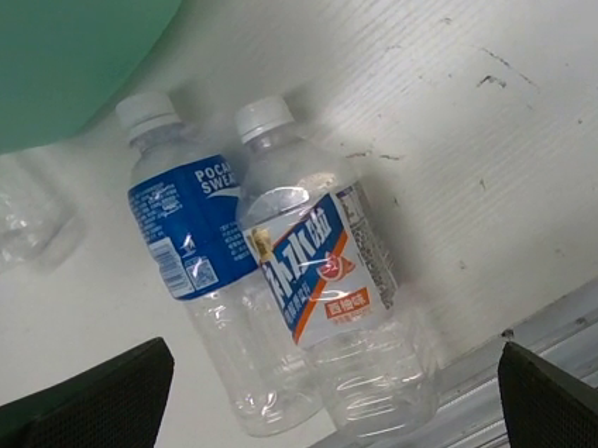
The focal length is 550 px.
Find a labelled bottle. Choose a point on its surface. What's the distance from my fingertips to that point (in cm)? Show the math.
Where the fingertips would meet: pixel (332, 351), depth ≈ 14.9 cm
Labelled bottle: pixel (184, 193), depth ≈ 29.6 cm
Ahead = object depth - fingertip depth = 29.6 - 14.9 = 14.7 cm
Right of the fingertips ≈ -8.6 cm
Down from the fingertips ≈ -6.8 cm
Distance = √(ahead² + right² + down²) = √(14.7² + (-8.6)² + (-6.8)²) = 18.3 cm
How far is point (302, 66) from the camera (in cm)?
31.6
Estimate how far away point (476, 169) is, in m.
0.314
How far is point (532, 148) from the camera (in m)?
0.304
